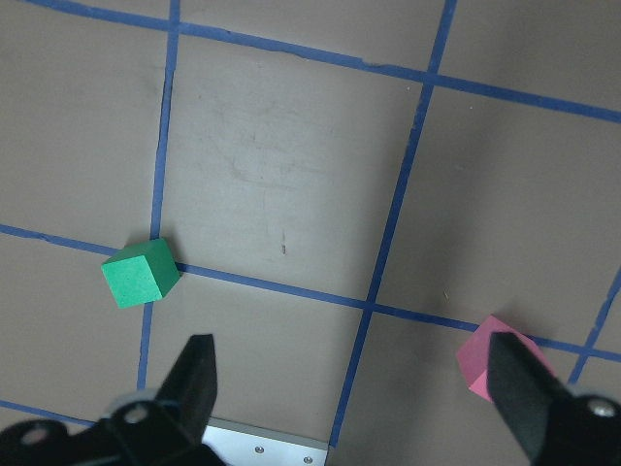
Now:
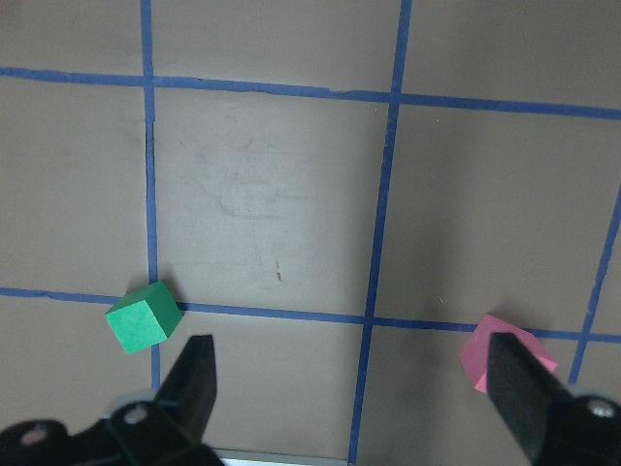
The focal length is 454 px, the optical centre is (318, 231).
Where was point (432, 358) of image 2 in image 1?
[428, 353]
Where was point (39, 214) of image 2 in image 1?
[44, 152]
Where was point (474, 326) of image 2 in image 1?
[476, 326]
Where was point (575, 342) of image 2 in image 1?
[576, 355]
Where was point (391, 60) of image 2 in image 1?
[432, 37]
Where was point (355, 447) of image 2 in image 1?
[338, 430]
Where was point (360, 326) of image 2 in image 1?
[360, 311]
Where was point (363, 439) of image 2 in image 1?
[347, 424]
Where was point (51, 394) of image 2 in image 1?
[37, 339]
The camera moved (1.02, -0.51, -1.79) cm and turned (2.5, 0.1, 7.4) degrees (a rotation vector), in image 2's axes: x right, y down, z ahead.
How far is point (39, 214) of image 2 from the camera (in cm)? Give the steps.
Match in image 1: (44, 152)
Lens distortion: small
Without the rotation = (44, 152) rotated by (-2.5, -0.1, -7.4) degrees = (38, 208)
Disparity in y = 208 − 214 = -6 px, too small to triangulate
Estimated depth ≈ 48.1 cm
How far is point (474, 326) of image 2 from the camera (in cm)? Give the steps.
Match in image 1: (476, 326)
Lens distortion: small
Without the rotation = (476, 326) rotated by (-2.5, -0.1, -7.4) degrees = (489, 325)
Disparity in x = 489 − 474 = 15 px
Pixels from centre = 489 − 318 = 171 px
Depth = (focal length × move right − pixels from centre × move ahead) / disparity = (454 × 1.02 − 171 × (-1.79)) / 15 = (463.08 − (-306.09)) / 15 = 769.17 / 15 = 51.3 cm
